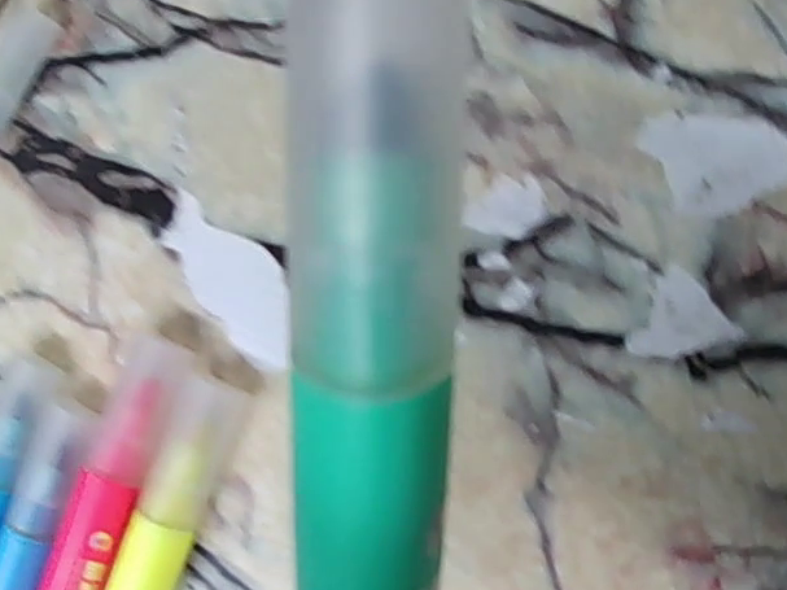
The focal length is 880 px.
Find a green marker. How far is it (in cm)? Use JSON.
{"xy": [379, 30], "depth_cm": 6.4}
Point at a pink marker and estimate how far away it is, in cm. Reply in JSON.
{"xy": [160, 362], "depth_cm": 19.7}
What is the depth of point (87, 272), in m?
0.216
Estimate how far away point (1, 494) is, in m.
0.199
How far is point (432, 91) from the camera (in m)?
0.066
